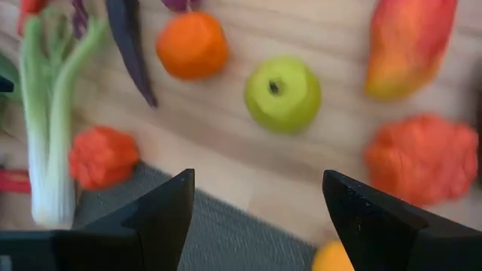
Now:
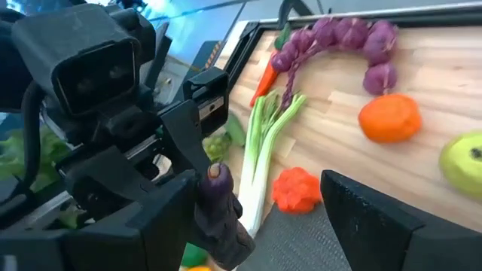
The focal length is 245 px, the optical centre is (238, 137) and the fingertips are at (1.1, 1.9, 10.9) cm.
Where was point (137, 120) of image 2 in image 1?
out of view
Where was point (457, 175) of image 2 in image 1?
[259, 113]
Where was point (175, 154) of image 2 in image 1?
out of view
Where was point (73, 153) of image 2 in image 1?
out of view
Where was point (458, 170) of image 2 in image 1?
[258, 108]
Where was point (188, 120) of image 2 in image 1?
out of view
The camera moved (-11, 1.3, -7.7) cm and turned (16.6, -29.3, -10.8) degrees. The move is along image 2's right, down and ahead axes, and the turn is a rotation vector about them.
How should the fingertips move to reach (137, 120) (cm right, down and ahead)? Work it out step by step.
Match in image 1: out of view, so can't triangulate
Estimated depth ≈ 15.9 cm
Right of the camera = (x − centre x) × depth ÷ focal length = (137 − 238) × 15.9 ÷ 245 = -6.6 cm
Down from the camera = (y − centre y) × depth ÷ focal length = (120 − 137) × 15.9 ÷ 245 = -1.1 cm
From the fingertips = (right, down, depth) − fingertips = (-6.6, -1.1, 15.9) − (1.1, 1.9, 10.9) = (-7.7, -3.0, 5.0) cm
Between the fingers? no
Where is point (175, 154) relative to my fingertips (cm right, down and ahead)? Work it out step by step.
Match in image 1: out of view, so can't triangulate
Estimated depth ≈ 16.3 cm
Right of the camera = (x − centre x) × depth ÷ focal length = (175 − 238) × 16.3 ÷ 245 = -4.2 cm
Down from the camera = (y − centre y) × depth ÷ focal length = (154 − 137) × 16.3 ÷ 245 = 1.1 cm
From the fingertips = (right, down, depth) − fingertips = (-4.2, 1.1, 16.3) − (1.1, 1.9, 10.9) = (-5.3, -0.8, 5.4) cm
Between the fingers? no
